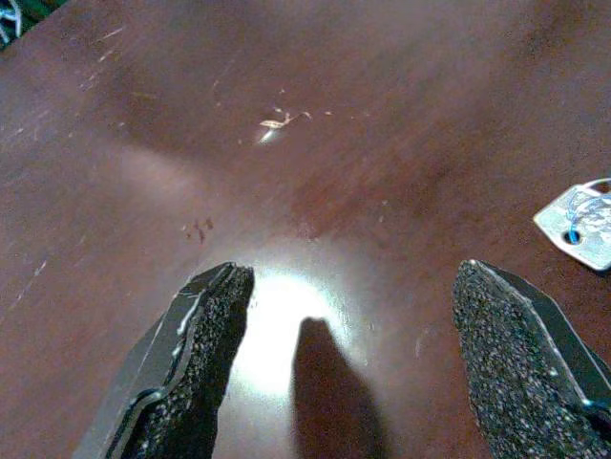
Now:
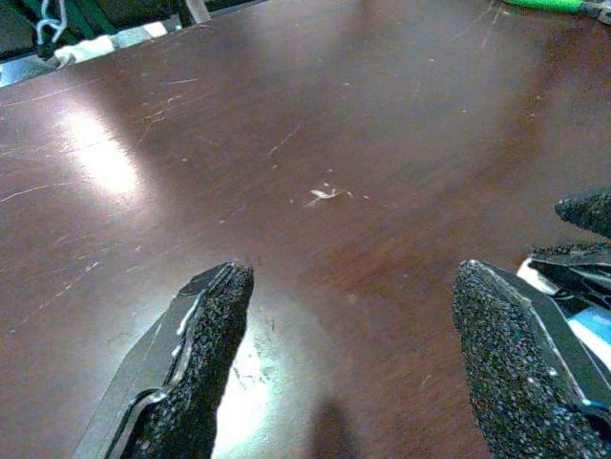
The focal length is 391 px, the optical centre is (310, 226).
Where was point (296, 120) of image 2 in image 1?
[238, 40]
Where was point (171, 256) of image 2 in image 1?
[115, 240]
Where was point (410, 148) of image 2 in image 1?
[378, 33]
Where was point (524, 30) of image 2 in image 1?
out of view
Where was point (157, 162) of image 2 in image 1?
[94, 134]
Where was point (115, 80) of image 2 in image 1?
[47, 54]
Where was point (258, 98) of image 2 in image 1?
[193, 26]
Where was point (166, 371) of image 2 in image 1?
on the gripper
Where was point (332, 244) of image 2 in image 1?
[291, 183]
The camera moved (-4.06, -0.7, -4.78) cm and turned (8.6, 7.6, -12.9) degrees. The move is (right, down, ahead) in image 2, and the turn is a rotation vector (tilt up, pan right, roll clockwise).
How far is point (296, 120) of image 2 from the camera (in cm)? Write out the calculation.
Same point in image 1: (238, 40)
Lens distortion: small
With the camera's turn undone = (238, 40) rotated by (-8.6, -7.6, 12.9) degrees = (225, 87)
Shift in x = 225 - 296 = -71 px
Pixels from centre = 225 - 310 = -85 px
Depth = (focal length × move right - pixels from centre × move ahead) / shift = (391 × (-4.06) - (-85) × (-4.78)) / (-71) = (-1587.46 - 406.3) / (-71) = -1993.76 / (-71) = 28.1 cm
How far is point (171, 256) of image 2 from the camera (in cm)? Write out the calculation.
Same point in image 1: (115, 240)
Lens distortion: small
With the camera's turn undone = (115, 240) rotated by (-8.6, -7.6, 12.9) degrees = (39, 248)
Shift in x = 39 - 171 = -132 px
Pixels from centre = 39 - 310 = -271 px
Depth = (focal length × move right - pixels from centre × move ahead) / shift = (391 × (-4.06) - (-271) × (-4.78)) / (-132) = (-1587.46 - 1295.38) / (-132) = -2882.84 / (-132) = 21.8 cm
